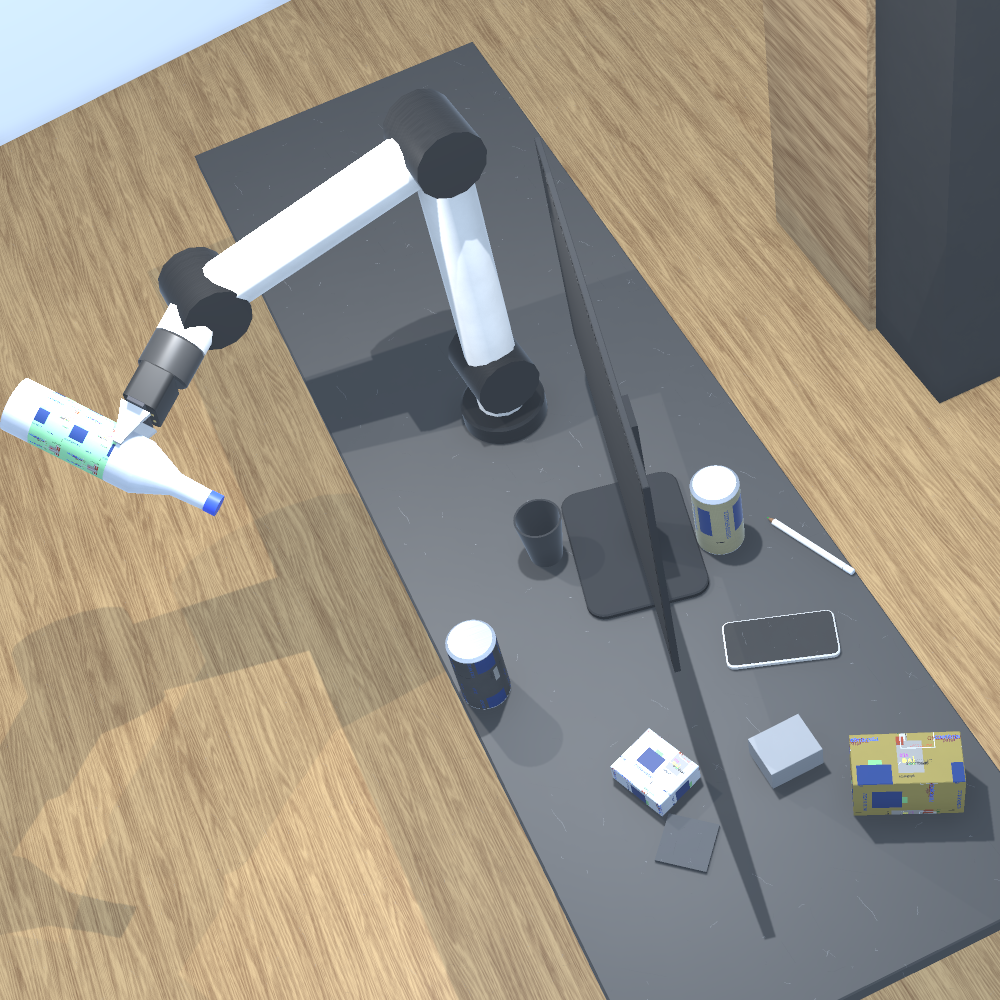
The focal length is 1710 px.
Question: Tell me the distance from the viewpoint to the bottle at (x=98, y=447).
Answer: The bottle at (x=98, y=447) appears at a camera distance of 2.23 meters.

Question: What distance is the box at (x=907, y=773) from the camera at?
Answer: The box at (x=907, y=773) lies at roughly 2.01 meters from the camera.

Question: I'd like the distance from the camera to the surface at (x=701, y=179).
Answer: In camera coordinates, the surface at (x=701, y=179) has a depth of 3.83 meters.

